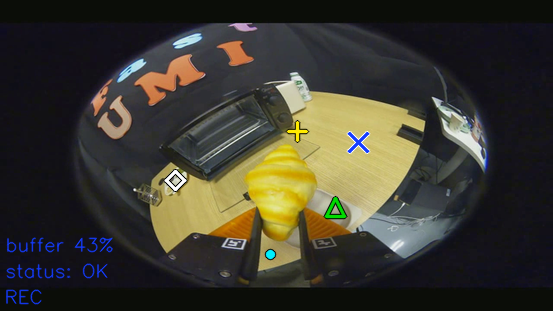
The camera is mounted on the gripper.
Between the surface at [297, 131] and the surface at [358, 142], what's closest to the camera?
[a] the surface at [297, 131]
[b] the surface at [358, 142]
[b]
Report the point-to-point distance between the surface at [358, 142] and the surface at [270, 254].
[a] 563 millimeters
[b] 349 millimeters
[b]
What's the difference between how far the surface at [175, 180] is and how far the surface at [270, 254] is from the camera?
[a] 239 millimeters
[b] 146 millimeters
[a]
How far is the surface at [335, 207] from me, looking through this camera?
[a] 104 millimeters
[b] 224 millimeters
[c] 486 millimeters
[b]
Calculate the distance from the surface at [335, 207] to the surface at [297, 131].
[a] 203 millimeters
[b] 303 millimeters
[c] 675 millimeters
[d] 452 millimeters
[b]
